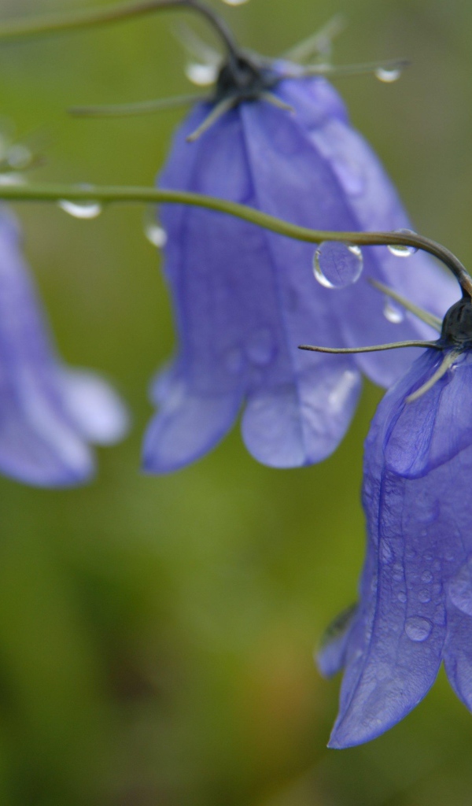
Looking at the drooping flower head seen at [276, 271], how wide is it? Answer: 0.016 m
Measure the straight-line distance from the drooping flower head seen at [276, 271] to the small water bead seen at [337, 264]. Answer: 0.012 m
